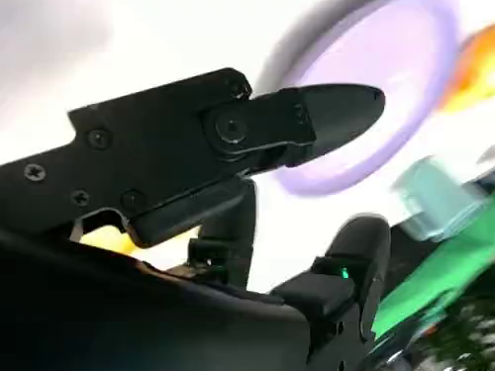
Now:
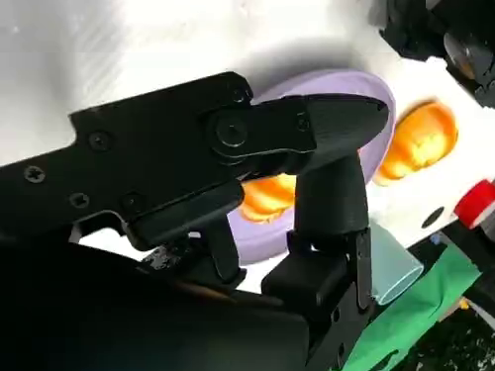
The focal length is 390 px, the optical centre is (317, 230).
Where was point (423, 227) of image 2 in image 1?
[479, 162]
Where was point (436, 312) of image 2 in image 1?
[491, 251]
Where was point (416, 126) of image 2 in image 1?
[479, 53]
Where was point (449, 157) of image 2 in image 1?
out of view
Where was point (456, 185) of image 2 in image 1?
out of view
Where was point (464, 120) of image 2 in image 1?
out of view
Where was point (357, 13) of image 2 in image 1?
out of view
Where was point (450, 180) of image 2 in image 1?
out of view
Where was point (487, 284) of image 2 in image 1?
out of view
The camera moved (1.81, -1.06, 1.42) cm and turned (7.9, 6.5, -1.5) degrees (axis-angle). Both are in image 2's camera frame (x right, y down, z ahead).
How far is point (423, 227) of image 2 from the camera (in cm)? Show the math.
Same point in image 1: (479, 162)
Lens distortion: small
With the camera's turn undone = (479, 162) rotated by (-7.9, -6.5, 1.5) degrees = (428, 222)
Parallax in x = 428 - 423 = 5 px, too small to triangulate
Estimated depth ≈ 74.8 cm
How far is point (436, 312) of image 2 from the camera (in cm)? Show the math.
Same point in image 1: (491, 251)
Lens distortion: small
With the camera's turn undone = (491, 251) rotated by (-7.9, -6.5, 1.5) degrees = (441, 308)
Parallax in x = 441 - 436 = 5 px, too small to triangulate
Estimated depth ≈ 112.3 cm
